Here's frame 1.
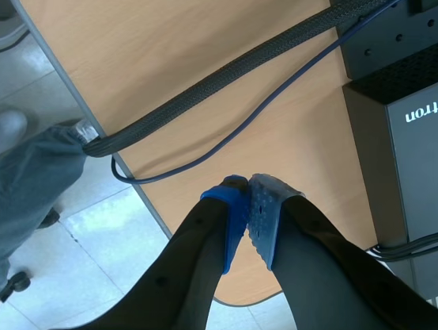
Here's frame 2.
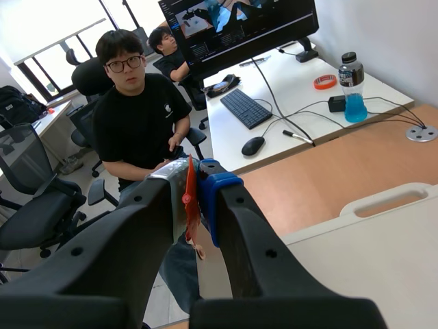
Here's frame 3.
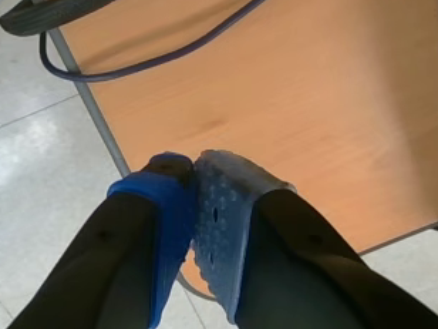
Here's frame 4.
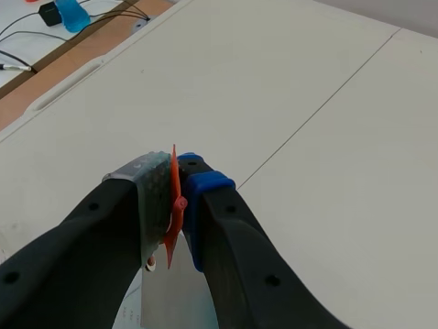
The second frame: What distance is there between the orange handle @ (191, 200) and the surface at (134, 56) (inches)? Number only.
43

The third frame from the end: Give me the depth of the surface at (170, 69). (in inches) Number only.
97

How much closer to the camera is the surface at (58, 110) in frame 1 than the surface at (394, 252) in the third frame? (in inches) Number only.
19

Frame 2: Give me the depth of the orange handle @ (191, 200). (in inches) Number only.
5

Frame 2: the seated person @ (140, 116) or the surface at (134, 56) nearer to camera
surface at (134, 56)

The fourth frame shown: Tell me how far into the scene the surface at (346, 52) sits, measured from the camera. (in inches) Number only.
15

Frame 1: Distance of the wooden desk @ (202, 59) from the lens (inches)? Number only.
11

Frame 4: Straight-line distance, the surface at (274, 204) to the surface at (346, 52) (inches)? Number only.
8

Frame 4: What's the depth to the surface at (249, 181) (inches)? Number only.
12

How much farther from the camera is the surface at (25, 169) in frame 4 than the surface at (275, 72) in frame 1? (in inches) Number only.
3

